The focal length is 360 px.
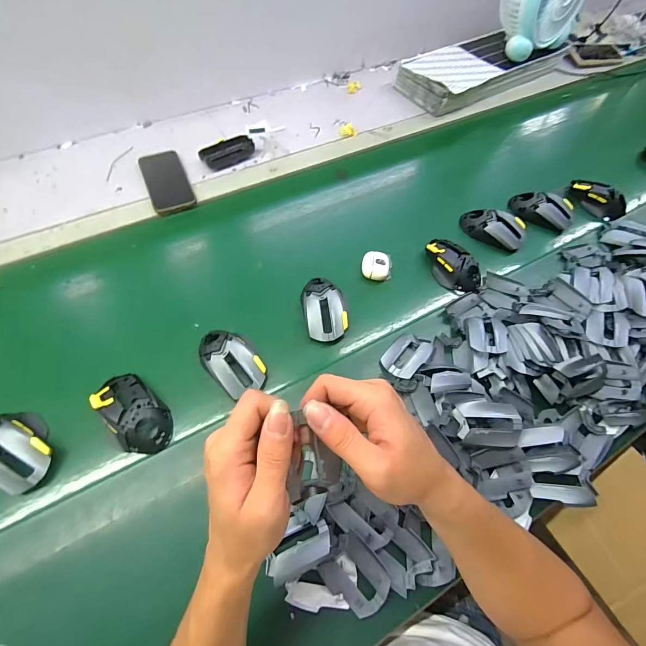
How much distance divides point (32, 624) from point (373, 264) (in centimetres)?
60.6

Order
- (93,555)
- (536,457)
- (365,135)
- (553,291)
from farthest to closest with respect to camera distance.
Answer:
(365,135)
(553,291)
(536,457)
(93,555)

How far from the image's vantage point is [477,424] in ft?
1.535

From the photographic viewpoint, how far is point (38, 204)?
2.143ft

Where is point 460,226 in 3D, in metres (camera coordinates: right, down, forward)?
(0.265, -0.185, 0.687)

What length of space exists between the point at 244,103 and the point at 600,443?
0.942m

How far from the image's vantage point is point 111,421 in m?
0.447

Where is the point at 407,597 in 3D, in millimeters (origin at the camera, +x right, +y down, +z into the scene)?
(94, 305, 398)

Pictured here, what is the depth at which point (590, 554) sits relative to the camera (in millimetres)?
487

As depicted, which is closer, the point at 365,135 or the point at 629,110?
the point at 365,135

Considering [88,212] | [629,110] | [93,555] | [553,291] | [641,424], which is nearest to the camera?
[93,555]

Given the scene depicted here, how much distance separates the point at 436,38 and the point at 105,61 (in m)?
0.849

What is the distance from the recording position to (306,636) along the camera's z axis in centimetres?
38.5

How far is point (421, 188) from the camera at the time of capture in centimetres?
76.3

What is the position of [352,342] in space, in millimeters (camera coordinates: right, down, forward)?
(45, 30, 547)

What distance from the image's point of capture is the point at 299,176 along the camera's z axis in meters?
0.716

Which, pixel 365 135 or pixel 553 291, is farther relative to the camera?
pixel 365 135

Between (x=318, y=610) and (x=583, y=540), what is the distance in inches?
14.91

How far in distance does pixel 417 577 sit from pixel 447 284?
42.2 centimetres

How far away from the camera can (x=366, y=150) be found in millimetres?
762

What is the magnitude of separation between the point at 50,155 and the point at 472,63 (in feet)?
3.091

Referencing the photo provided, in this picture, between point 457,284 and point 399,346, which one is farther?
point 457,284

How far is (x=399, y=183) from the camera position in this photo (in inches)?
29.46
